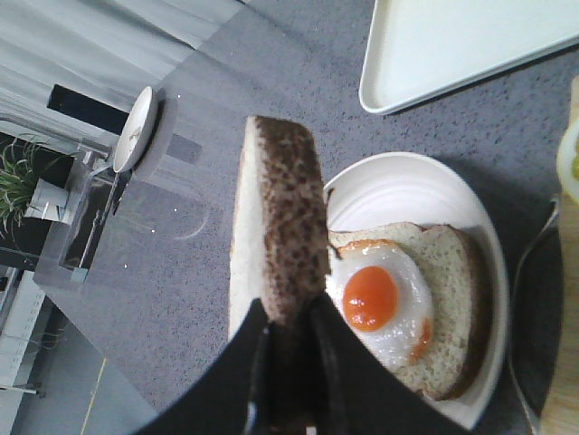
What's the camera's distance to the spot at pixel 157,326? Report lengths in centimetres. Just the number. 56.1
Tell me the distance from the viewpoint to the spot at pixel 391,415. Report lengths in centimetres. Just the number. 6.3
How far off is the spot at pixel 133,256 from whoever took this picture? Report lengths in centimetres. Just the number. 77.1
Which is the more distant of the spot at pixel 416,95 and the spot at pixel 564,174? spot at pixel 416,95
